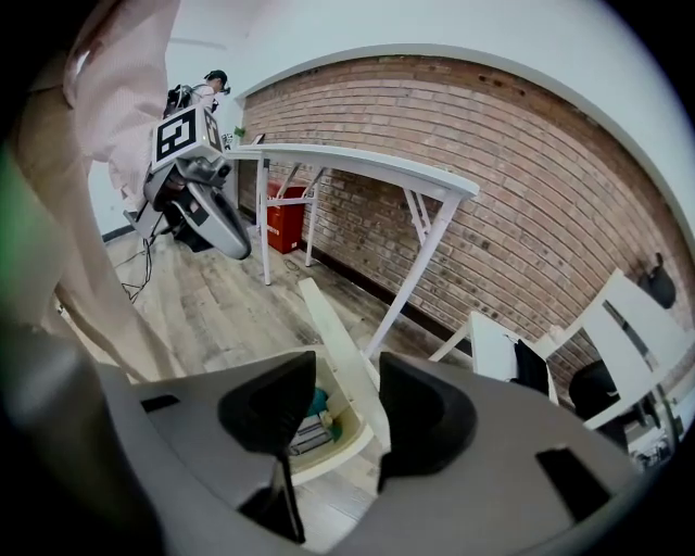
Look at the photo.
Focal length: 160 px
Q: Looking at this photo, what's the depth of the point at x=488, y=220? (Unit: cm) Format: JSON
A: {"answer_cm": 58.5}
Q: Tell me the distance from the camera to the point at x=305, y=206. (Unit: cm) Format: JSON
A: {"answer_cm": 119.9}
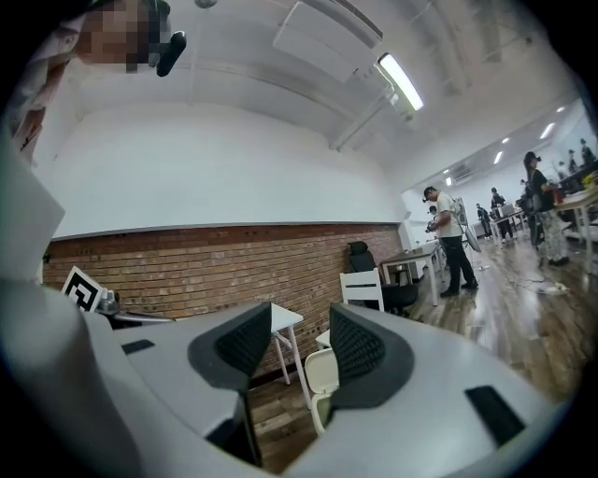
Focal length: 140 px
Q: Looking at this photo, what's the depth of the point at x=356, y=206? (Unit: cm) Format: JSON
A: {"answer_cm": 193.2}
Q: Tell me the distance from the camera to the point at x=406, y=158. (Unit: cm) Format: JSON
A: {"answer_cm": 242.0}
